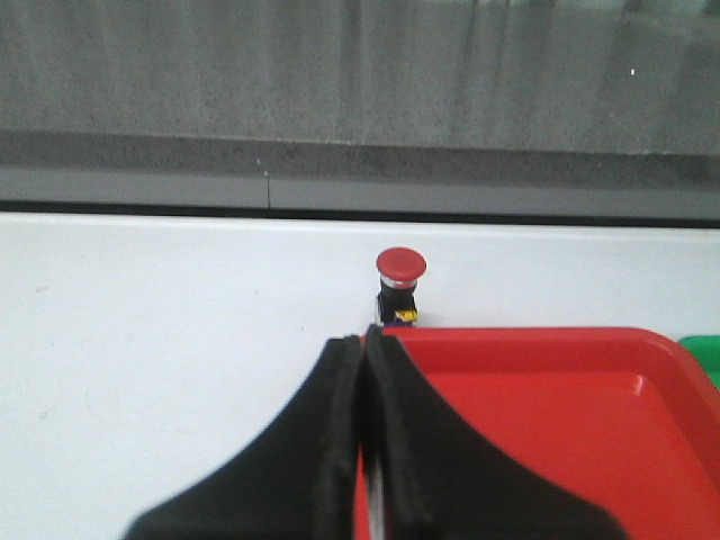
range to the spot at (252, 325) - 0.462 metres
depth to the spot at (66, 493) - 0.340 metres
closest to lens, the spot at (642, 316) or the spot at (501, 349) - the spot at (501, 349)
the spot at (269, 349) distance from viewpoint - 0.443 metres
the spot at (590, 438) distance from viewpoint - 0.390 metres
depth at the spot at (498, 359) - 0.426 metres
